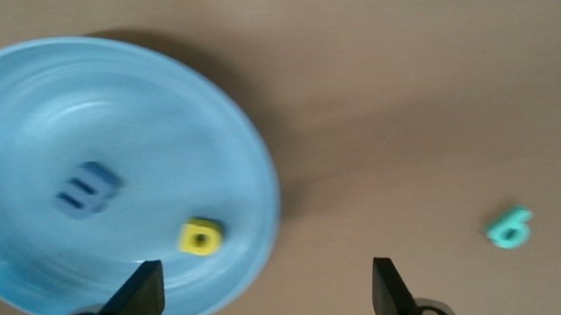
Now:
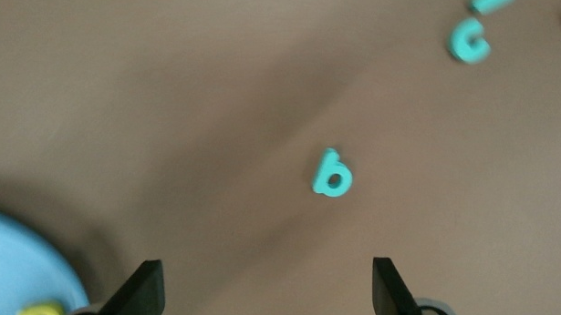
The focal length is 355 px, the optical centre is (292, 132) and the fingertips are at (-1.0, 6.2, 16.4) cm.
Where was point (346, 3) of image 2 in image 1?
out of view
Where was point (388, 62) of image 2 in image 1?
out of view
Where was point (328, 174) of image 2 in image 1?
[507, 227]
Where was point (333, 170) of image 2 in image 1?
[513, 226]
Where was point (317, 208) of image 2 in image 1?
[484, 252]
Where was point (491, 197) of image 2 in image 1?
out of view
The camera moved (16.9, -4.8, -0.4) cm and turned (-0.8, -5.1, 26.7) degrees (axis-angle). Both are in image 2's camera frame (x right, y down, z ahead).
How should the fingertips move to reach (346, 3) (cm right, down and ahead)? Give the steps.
Same point in image 1: out of view, so can't triangulate
Depth by eye ≈ 21.4 cm
Right of the camera = (x - centre x) × depth / focal length = (346 - 292) × 21.4 / 355 = 3.3 cm
Down from the camera = (y - centre y) × depth / focal length = (3 - 132) × 21.4 / 355 = -7.8 cm
Offset = (right, down, depth) - fingertips = (3.3, -7.8, 21.4) - (-1.0, 6.2, 16.4) = (4.3, -14.0, 5.0) cm
Would the fingertips close on that exact spot? no
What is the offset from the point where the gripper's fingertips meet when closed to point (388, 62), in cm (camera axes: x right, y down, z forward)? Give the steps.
Same point in image 1: out of view, so can't triangulate
Depth by eye ≈ 23.0 cm
Right of the camera = (x - centre x) × depth / focal length = (388 - 292) × 23.0 / 355 = 6.2 cm
Down from the camera = (y - centre y) × depth / focal length = (62 - 132) × 23.0 / 355 = -4.5 cm
Offset = (right, down, depth) - fingertips = (6.2, -4.5, 23.0) - (-1.0, 6.2, 16.4) = (7.2, -10.7, 6.6) cm
Would the fingertips close on that exact spot? no
